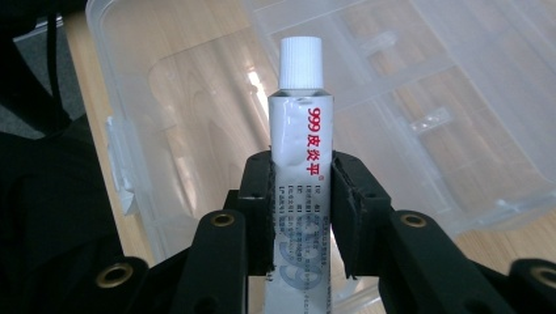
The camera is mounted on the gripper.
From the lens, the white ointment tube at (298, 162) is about 9.3 cm away.
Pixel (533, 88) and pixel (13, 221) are 57.3 cm apart.
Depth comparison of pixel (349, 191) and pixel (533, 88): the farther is pixel (533, 88).
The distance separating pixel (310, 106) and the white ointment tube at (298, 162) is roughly 1.8 cm.
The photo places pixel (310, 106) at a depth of 9.0 cm.
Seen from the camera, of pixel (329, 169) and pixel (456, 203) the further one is pixel (456, 203).
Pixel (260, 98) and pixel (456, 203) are 23.5 cm apart.
